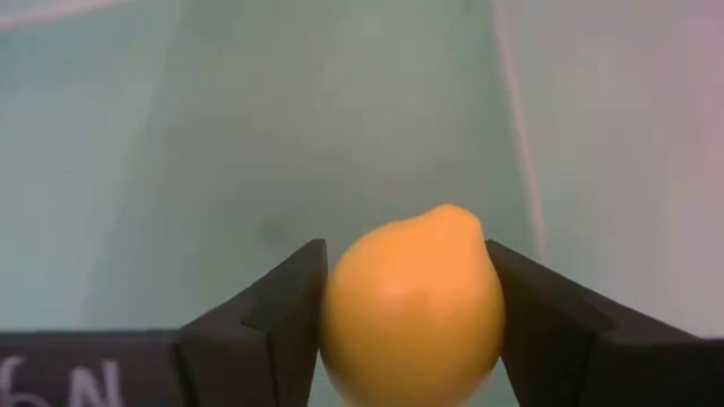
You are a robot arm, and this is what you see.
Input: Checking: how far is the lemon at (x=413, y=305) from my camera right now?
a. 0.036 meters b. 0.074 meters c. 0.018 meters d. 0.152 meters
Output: b
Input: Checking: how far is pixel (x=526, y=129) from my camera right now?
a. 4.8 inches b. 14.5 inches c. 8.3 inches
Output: a
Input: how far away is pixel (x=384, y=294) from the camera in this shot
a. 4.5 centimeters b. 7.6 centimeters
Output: b
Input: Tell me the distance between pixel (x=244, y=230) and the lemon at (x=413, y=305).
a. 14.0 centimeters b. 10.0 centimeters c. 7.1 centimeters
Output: c
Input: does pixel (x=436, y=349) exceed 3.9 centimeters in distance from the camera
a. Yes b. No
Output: a
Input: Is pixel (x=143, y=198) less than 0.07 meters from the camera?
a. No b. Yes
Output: a
